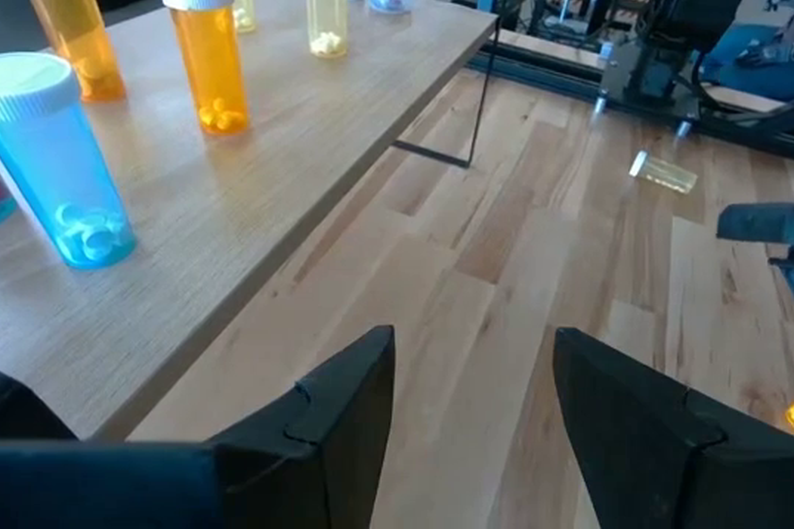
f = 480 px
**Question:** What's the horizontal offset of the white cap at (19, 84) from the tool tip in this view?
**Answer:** Left by 0.119 meters

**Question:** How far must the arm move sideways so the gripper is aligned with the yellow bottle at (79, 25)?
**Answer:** Left by 0.174 meters

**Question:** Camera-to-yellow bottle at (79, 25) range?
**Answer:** Approx. 0.215 meters

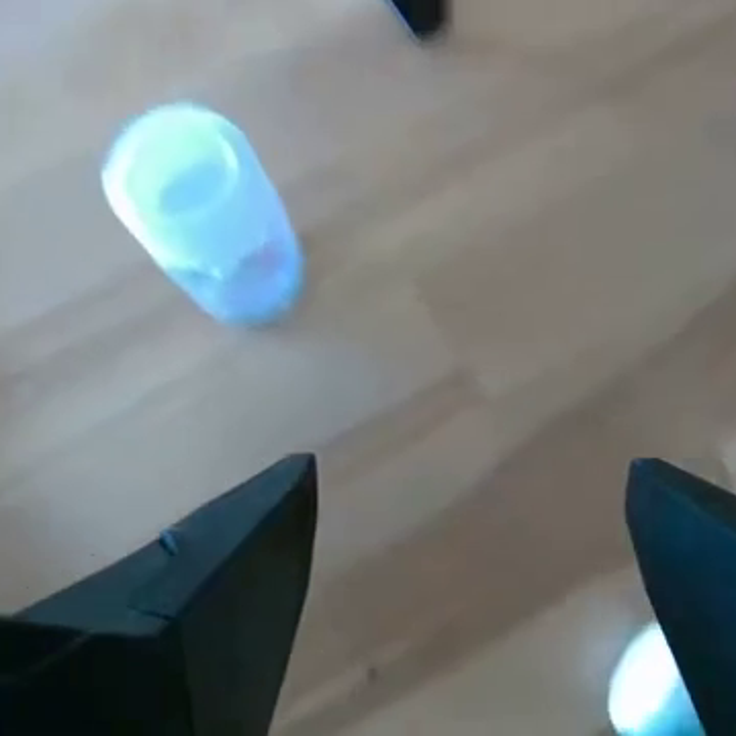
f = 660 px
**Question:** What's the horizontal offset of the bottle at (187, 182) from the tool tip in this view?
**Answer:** Left by 0.062 meters

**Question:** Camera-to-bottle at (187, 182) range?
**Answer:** Approx. 0.142 meters

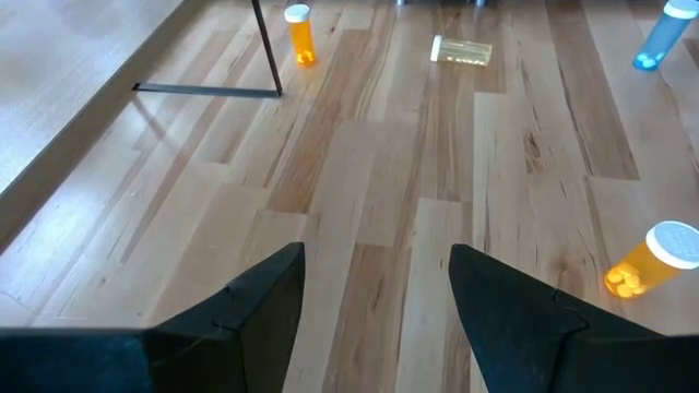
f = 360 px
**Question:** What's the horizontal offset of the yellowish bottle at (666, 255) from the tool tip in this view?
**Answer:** Right by 0.159 meters

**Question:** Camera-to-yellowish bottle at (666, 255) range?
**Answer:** Approx. 0.188 meters

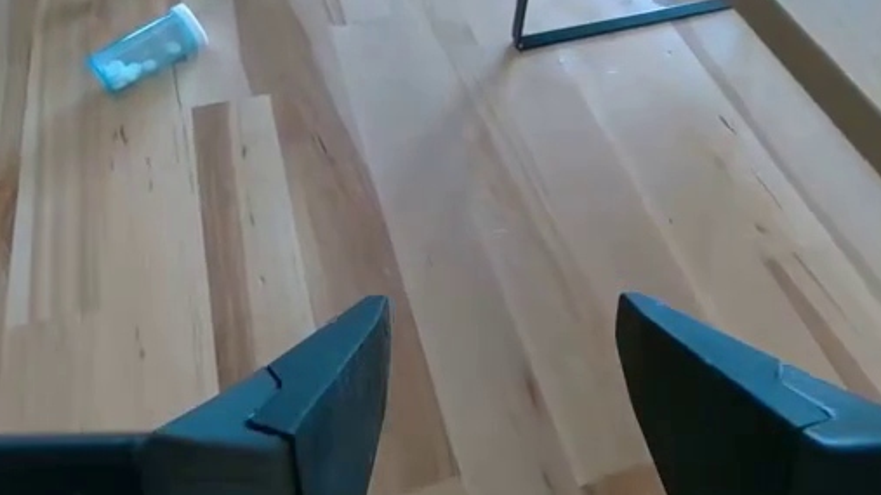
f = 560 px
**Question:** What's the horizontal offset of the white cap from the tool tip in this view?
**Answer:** Left by 0.173 meters

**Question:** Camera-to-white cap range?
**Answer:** Approx. 0.323 meters

